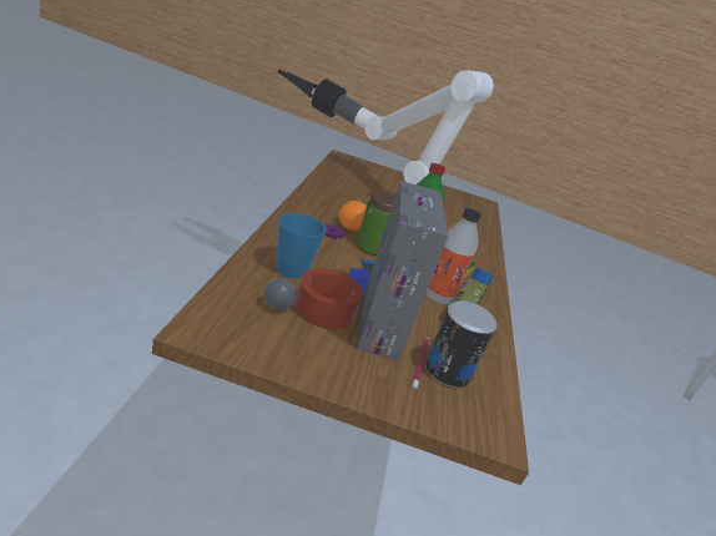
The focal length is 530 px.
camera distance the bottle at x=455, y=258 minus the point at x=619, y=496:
-0.66 meters.
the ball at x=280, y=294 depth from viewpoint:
0.81 meters.
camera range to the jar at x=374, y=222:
1.05 meters.
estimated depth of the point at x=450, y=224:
1.35 meters.
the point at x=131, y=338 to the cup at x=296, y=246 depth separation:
0.74 meters.
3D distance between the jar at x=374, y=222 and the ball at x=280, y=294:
0.31 meters.
